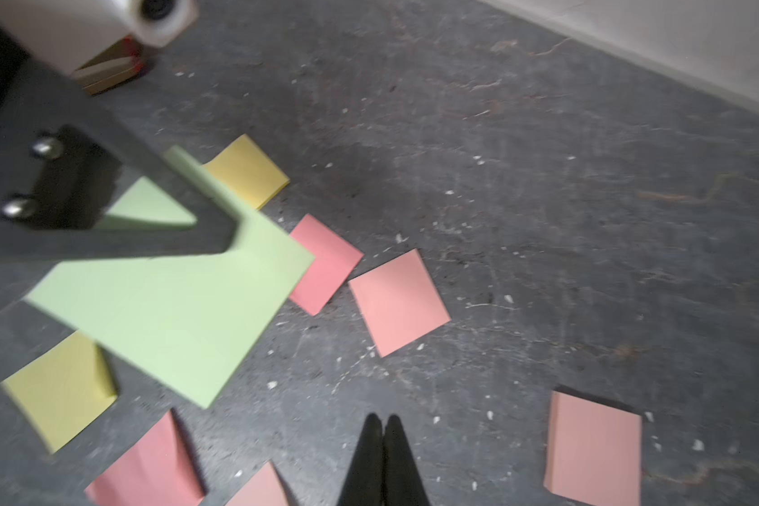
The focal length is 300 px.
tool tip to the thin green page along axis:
41 millimetres.
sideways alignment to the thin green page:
88 millimetres left.
